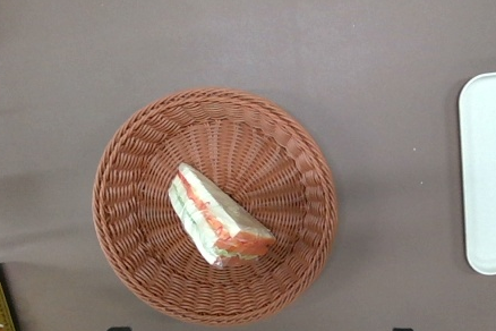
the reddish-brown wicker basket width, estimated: 291 mm.
